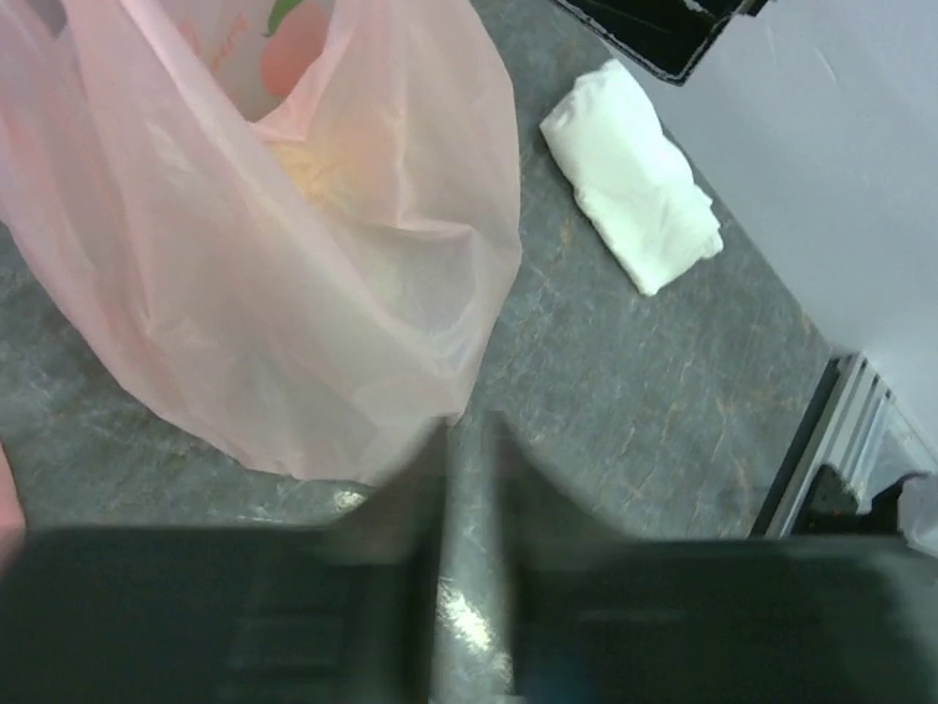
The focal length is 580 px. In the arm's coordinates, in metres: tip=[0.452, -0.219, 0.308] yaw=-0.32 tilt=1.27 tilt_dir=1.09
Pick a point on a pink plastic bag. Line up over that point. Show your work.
Pink plastic bag: at (301, 333)
Where the gripper would land: (291, 513)
Error right in the image ≈ -0.025 m
Error up in the image ≈ 0.076 m
Image right, in the arm's axes = (cos(yaw), sin(yaw)) = (cos(-0.32), sin(-0.32)) = (0.949, -0.315)
Image up, in the arm's axes = (-sin(yaw), cos(yaw)) = (0.315, 0.949)
Move = error right · image right + error up · image up = -0.025 · (0.949, -0.315) + 0.076 · (0.315, 0.949) = (0.000, 0.080) m
Goal = tip + move = (0.452, -0.219) + (0.000, 0.080) = (0.452, -0.139) m
Length of the move = √(0.000² + 0.080²) = 0.080 m
Lined up already (within 0.02 m)? 0.080 ≥ 0.02, so no
